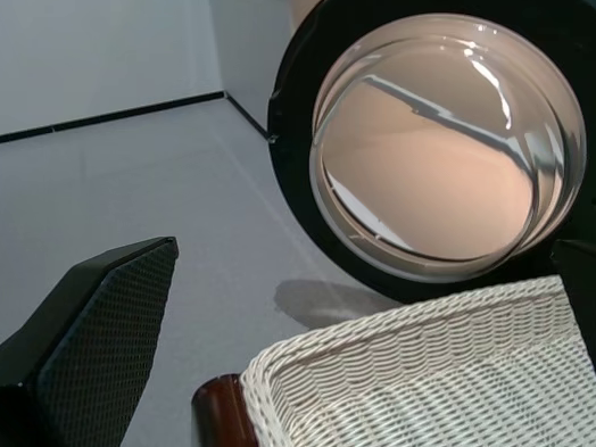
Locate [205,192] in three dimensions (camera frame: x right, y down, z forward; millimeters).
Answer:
(-252, -84, 1226)

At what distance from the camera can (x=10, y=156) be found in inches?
58.28

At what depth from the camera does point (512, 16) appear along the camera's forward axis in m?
0.361

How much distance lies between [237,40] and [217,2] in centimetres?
18.0

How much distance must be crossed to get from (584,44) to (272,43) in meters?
0.920

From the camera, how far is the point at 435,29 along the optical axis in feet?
1.282

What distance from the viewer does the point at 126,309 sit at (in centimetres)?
8.7

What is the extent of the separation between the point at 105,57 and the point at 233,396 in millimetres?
1580

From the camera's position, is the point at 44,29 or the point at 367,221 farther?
the point at 44,29

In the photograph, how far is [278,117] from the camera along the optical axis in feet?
1.741

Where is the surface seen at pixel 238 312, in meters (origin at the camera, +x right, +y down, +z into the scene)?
(-0.115, 0.171, 0.874)

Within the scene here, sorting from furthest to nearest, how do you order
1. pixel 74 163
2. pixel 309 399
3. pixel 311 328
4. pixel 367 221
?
1. pixel 74 163
2. pixel 311 328
3. pixel 367 221
4. pixel 309 399

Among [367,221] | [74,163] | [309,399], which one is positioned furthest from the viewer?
[74,163]

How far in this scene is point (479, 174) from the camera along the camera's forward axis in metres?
0.423

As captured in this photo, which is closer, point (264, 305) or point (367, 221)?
point (367, 221)

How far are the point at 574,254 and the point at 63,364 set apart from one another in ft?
0.343

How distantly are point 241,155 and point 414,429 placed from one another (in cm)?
115.2

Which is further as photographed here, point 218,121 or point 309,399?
point 218,121

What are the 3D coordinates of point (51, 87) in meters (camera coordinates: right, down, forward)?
(-0.857, -0.477, 1.561)

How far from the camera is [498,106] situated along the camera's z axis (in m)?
0.389

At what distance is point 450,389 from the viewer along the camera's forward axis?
0.351 meters

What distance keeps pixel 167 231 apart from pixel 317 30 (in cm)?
75.7

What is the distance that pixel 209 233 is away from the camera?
1077 mm
